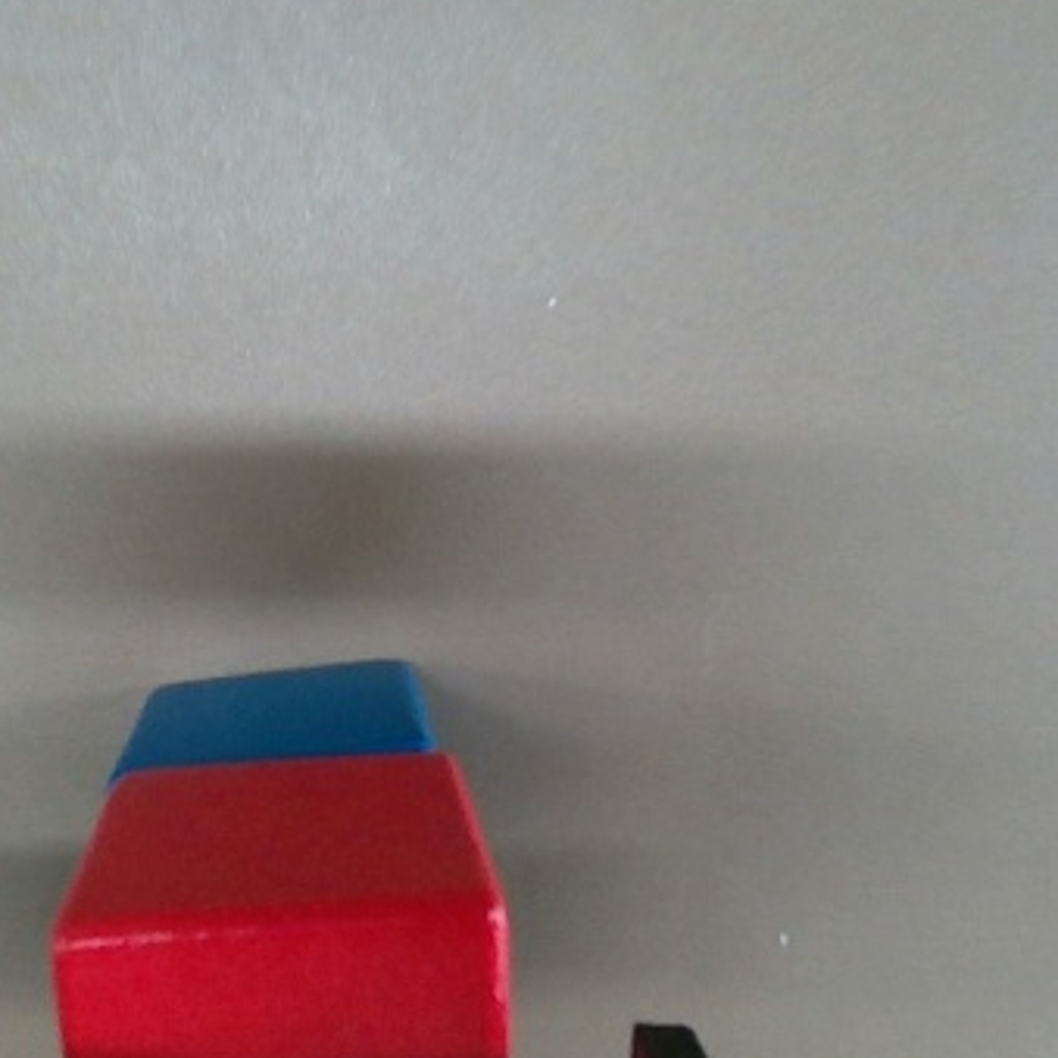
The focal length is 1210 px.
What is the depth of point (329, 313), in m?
0.21
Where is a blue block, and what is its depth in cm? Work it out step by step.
Position in the image: (276, 716)
Endpoints: (133, 734), (425, 703)
Size in the image = √((425 − 133)² + (734 − 703)²) = 294 px
Real size ≈ 4.9 cm
Distance = focal length × real size ÷ size in the image = 1210 × 4.9 ÷ 294 = 20.2 cm
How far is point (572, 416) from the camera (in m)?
0.21
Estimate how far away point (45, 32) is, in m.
0.20
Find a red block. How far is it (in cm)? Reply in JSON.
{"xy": [285, 1028], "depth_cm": 12.9}
